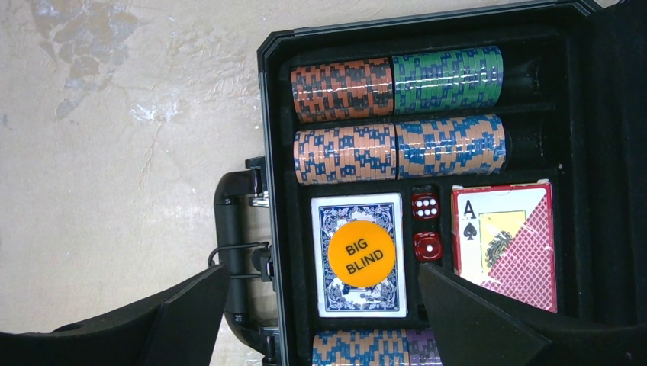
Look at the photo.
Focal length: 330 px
The width across the yellow disc seen at column 360, row 248 works out to 0.049 m.
A string stretched from the black case seen at column 571, row 114 to the yellow disc seen at column 360, row 248 would measure 0.163 m.
